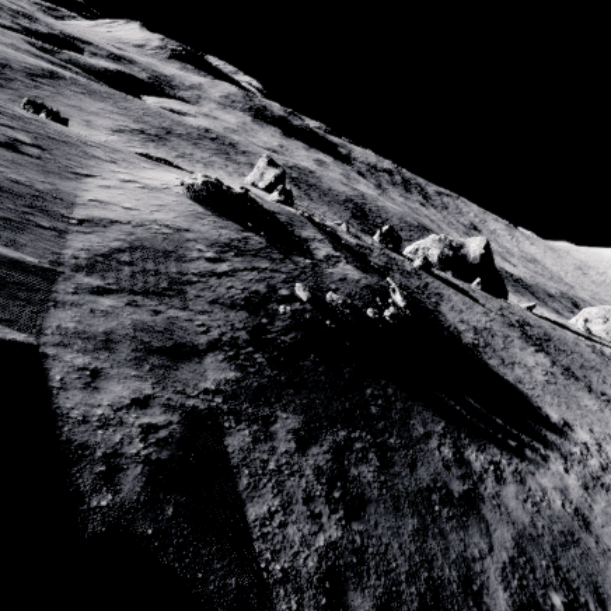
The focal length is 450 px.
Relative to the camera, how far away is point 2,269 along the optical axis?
32.6 ft

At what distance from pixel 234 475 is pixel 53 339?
15.0 ft

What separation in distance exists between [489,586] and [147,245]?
13.9 meters

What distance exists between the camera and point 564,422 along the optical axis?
79.3ft

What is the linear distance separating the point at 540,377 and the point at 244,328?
76.4 ft

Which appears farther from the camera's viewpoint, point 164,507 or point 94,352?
point 94,352

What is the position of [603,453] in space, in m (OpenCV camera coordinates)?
(14.86, 7.38, 22.75)

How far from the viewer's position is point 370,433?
44.9ft

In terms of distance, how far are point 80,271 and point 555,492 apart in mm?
17828

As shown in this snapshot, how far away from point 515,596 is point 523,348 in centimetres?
2700

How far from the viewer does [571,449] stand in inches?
838

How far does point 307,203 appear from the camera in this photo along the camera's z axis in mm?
72791

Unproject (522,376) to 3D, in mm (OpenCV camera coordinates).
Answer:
(13352, 4368, 27997)

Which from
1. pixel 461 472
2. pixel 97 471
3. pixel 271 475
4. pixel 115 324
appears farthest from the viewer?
pixel 461 472

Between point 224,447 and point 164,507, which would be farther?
point 224,447

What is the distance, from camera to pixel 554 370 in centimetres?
3320

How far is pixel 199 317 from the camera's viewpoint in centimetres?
1390

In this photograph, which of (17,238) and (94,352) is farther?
(17,238)

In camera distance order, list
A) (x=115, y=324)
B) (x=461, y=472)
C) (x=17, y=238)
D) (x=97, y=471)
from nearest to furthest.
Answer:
(x=97, y=471)
(x=115, y=324)
(x=17, y=238)
(x=461, y=472)

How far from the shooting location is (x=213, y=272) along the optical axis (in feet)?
54.3

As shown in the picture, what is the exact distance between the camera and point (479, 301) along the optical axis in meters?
42.3

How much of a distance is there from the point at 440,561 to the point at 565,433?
16.1m

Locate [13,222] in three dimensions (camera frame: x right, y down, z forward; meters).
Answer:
(-8.19, -2.34, 12.38)
